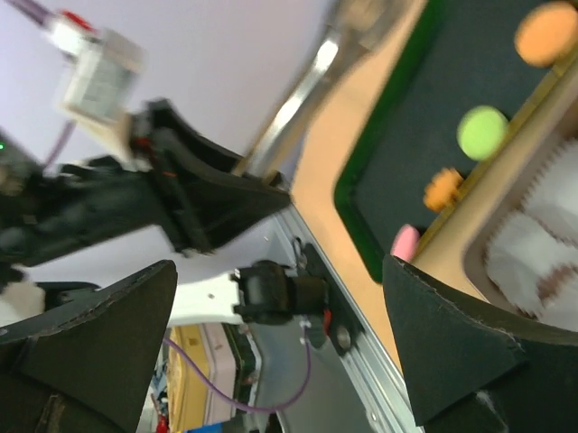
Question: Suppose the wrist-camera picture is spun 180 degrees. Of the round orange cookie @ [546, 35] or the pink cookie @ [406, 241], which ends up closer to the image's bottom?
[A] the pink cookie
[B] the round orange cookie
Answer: B

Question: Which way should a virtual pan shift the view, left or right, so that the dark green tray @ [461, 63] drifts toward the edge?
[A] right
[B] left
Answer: B

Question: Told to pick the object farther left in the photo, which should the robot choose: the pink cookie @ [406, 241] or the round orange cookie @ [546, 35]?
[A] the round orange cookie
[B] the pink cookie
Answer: B

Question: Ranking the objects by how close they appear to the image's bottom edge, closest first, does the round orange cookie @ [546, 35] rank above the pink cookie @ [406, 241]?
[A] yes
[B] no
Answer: B

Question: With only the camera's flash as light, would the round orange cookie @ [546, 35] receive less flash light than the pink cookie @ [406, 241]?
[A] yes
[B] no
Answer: B

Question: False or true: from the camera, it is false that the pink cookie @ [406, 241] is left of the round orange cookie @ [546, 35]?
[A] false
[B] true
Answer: A

